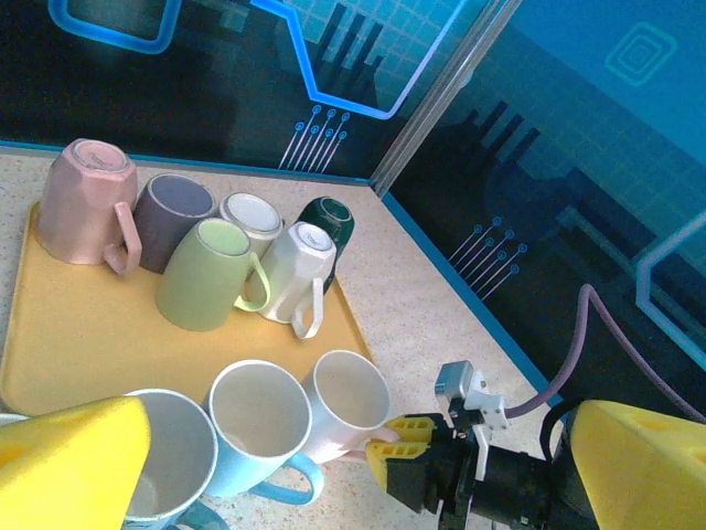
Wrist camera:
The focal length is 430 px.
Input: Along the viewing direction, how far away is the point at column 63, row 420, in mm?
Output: 78 millimetres
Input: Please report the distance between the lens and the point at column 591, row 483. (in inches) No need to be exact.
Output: 3 inches
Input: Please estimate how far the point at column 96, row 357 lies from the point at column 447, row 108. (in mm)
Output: 791 millimetres
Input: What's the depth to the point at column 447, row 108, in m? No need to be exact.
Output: 0.90 metres
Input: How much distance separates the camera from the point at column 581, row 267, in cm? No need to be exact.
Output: 75 centimetres
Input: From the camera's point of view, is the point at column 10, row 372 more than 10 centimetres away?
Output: Yes
